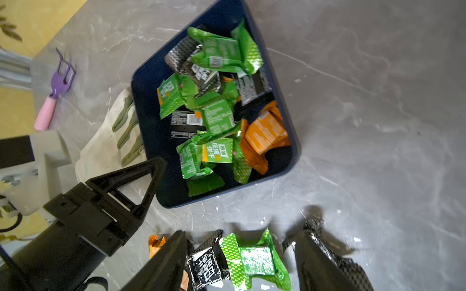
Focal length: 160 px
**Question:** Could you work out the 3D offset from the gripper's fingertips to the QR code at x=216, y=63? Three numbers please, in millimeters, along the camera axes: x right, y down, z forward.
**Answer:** (-23, -140, 93)

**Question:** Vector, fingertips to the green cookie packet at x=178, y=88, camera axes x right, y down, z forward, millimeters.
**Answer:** (-81, -127, 138)

